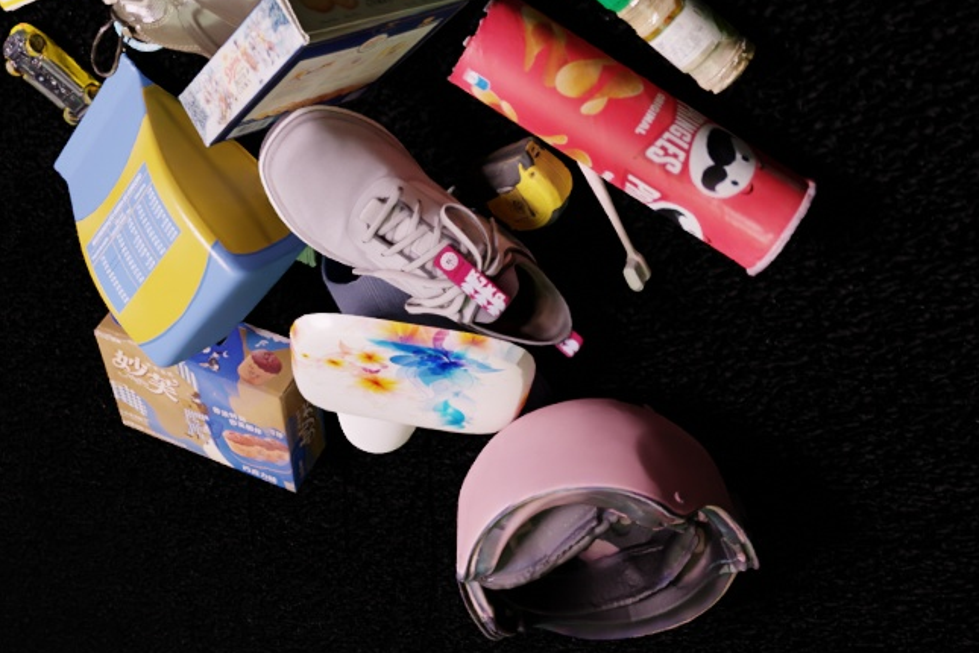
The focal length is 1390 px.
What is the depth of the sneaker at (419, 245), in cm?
95.1
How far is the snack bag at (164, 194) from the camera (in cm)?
111.5
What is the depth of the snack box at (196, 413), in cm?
134.8
